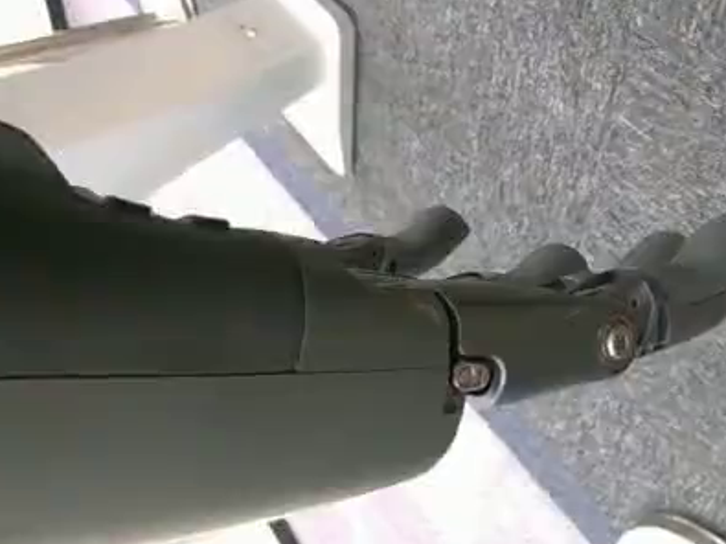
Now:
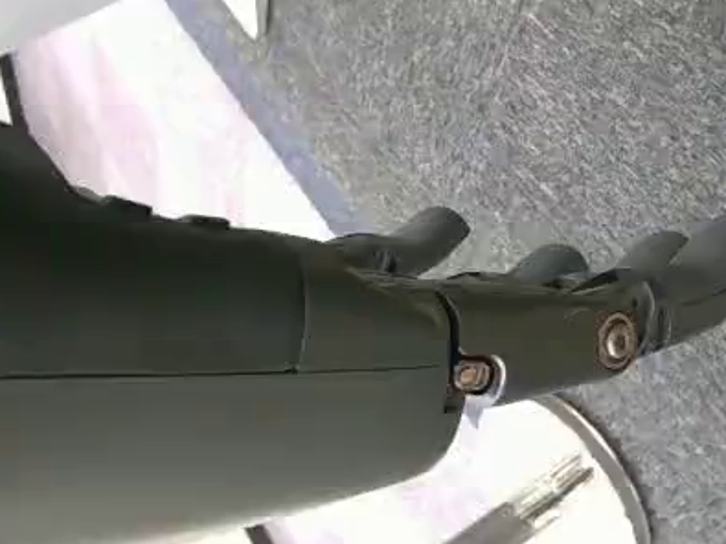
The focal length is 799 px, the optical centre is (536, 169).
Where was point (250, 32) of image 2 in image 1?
[338, 171]
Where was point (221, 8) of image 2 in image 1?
[307, 151]
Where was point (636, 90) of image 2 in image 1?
out of view
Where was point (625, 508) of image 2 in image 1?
out of view
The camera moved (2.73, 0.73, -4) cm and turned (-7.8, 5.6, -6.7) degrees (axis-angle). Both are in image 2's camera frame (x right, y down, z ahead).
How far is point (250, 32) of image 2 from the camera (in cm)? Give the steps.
Same point in image 1: (338, 171)
Lens distortion: small
Corrected for the turn = (338, 171) rotated by (7.8, -5.6, 6.7) degrees = (258, 31)
Parallax in x = 258 - 250 = 8 px, too small to triangulate
Depth ≈ 140.0 cm
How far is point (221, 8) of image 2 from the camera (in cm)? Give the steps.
Same point in image 1: (307, 151)
Lens distortion: small
Corrected for the turn = (307, 151) rotated by (7.8, -5.6, 6.7) degrees = (226, 6)
Parallax in x = 226 - 221 = 5 px, too small to triangulate
Depth ≈ 146.0 cm
